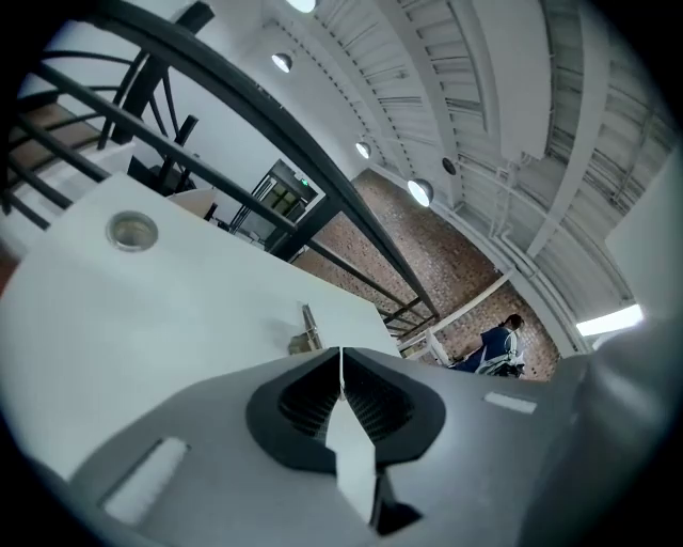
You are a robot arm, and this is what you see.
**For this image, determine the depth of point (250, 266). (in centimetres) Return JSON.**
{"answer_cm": 26.5}

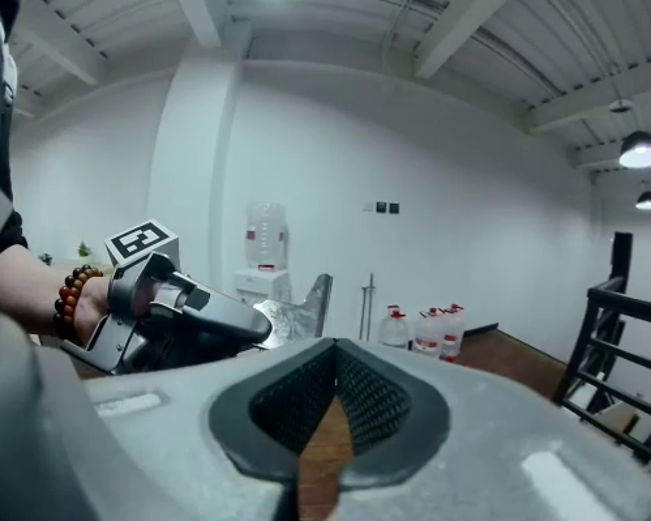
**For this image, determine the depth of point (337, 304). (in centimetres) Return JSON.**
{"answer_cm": 167.5}

